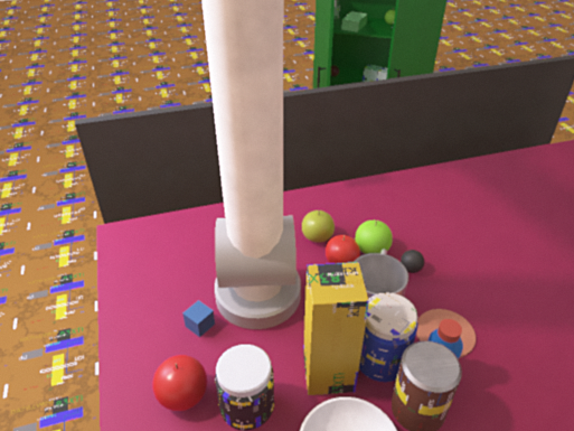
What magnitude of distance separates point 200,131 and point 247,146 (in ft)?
1.83

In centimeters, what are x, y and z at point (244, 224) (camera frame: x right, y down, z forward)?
(-5.8, 1.2, 69.4)

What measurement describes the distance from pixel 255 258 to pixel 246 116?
244mm

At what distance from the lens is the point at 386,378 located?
725mm

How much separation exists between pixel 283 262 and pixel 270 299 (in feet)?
0.31

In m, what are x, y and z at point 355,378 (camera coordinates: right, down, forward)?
(0.094, 0.226, 0.703)

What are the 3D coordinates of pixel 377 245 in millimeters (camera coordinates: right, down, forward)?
(161, 54, 897)

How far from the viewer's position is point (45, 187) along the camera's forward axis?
2.28m

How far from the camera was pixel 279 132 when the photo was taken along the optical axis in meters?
0.61

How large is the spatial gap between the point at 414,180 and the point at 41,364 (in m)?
1.26

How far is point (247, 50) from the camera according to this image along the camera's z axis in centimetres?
51.4

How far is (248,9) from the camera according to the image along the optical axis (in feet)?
1.59

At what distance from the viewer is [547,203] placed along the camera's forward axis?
3.472 feet

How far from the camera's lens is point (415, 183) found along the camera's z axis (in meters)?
1.11

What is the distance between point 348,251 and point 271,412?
30.4 cm

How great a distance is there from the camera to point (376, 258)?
2.731ft

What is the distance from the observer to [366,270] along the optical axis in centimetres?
84.9
